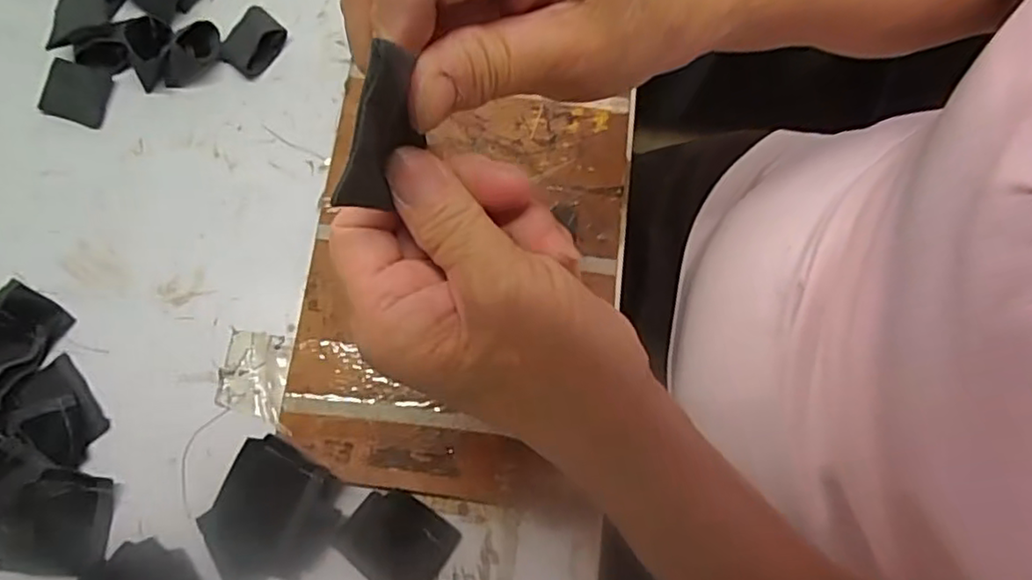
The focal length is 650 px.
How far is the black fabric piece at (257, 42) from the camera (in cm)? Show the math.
Edges: (274, 18), (234, 68)
Actual size ~ 4.2 cm
Size in the image = sqrt((274 - 234)**2 + (68 - 18)**2) = 64 px
Depth = focal length * actual size / size in the image = 650 * 4.2 / 64 = 42.7 cm
